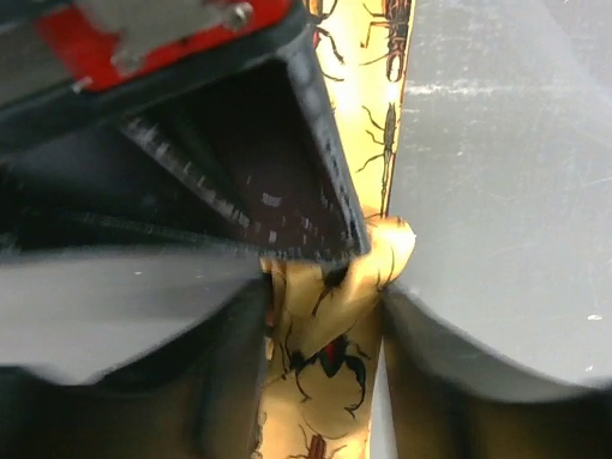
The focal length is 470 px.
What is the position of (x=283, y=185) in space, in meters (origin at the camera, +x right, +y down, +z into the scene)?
(-0.004, -0.009, 0.093)

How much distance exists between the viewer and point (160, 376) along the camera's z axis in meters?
0.074

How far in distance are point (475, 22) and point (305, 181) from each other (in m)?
0.073

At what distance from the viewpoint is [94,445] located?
46mm

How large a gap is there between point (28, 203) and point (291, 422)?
3.94 inches

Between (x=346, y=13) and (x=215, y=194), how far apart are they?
0.177 feet

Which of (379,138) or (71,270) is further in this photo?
(71,270)

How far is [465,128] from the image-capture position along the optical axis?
13.6 centimetres

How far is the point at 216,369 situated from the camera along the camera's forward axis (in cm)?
8.1

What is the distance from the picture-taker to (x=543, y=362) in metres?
0.165

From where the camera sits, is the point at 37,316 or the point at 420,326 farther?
the point at 37,316

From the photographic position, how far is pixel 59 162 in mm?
78

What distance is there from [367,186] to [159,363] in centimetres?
6.8

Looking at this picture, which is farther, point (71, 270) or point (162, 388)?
point (71, 270)

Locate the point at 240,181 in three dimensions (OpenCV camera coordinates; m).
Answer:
(-0.012, -0.009, 0.090)

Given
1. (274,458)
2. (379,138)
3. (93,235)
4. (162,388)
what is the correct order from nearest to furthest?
(162,388) → (93,235) → (379,138) → (274,458)

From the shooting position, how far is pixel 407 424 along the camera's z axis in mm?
91

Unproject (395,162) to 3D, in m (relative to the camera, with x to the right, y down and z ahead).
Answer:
(0.027, -0.020, 0.139)

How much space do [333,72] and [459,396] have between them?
0.268 feet

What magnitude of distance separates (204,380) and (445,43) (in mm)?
107

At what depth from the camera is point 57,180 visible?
3.17 inches

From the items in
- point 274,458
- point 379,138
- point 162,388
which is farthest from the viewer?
point 274,458

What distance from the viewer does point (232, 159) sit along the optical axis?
8.5 cm
